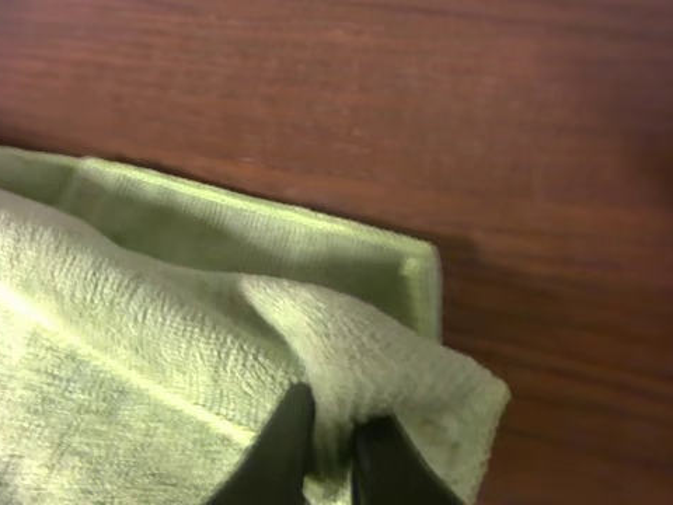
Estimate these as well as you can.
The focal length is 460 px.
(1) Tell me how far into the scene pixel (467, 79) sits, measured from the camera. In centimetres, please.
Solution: approximately 15.2 cm
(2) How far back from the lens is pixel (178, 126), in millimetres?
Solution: approximately 168 mm
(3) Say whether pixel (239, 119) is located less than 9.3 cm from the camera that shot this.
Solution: no
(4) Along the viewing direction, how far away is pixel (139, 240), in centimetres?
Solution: approximately 15.4 cm
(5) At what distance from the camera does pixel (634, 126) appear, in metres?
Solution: approximately 0.138 m
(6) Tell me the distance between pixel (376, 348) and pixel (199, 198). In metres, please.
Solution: approximately 0.091 m
